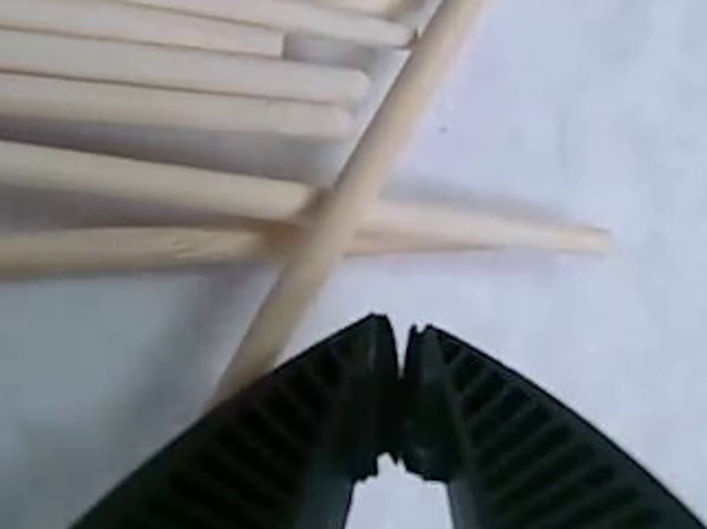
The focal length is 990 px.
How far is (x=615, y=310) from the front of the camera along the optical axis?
0.525ft

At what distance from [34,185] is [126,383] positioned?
0.031 metres

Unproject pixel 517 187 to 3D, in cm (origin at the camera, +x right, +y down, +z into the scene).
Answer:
(2.7, -1.3, 16.1)

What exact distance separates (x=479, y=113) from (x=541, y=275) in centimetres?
2.9

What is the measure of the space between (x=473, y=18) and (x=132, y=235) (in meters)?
0.063

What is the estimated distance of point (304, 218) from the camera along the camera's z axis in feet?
0.496

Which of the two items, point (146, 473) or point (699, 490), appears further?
point (699, 490)

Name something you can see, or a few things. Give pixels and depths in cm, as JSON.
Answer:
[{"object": "chopsticks", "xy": [55, 29], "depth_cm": 14.6}]

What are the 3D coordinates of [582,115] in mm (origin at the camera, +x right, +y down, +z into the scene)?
(39, -25, 164)

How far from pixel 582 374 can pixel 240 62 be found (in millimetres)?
73

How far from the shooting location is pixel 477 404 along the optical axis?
0.119 meters

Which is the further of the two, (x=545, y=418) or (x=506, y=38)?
(x=506, y=38)

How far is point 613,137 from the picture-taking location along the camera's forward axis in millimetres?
164

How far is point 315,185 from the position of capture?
0.513 feet

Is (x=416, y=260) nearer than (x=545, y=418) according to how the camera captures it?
No

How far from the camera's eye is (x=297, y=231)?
6.01 inches

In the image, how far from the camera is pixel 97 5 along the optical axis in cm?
14.7

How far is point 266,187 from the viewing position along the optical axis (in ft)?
0.483
